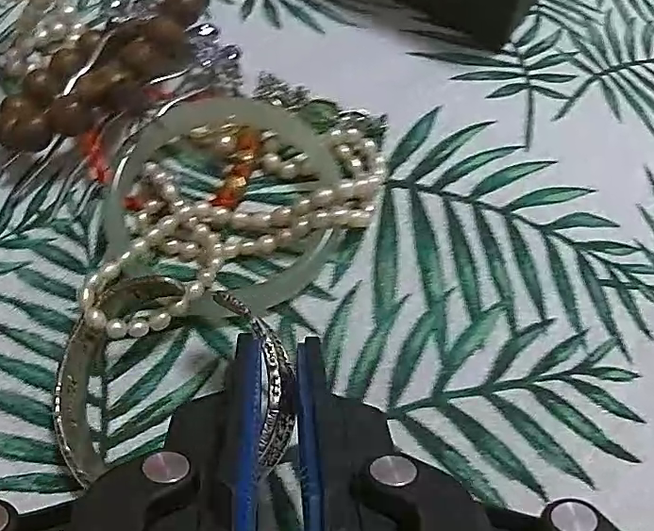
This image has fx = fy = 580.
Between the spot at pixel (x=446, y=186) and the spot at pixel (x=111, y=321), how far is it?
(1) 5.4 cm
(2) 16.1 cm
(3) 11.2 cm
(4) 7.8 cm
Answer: 3
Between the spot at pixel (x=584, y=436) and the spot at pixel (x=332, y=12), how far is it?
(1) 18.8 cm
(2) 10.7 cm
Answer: 1
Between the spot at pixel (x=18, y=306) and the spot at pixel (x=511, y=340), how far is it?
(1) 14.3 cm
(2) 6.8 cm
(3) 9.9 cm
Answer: 1
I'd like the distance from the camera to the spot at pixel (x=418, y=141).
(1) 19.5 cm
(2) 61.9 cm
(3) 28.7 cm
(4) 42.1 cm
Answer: 1
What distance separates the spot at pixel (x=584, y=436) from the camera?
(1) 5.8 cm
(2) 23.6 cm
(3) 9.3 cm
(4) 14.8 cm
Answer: 4
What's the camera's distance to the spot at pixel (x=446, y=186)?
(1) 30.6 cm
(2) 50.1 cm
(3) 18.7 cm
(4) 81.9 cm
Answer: 3
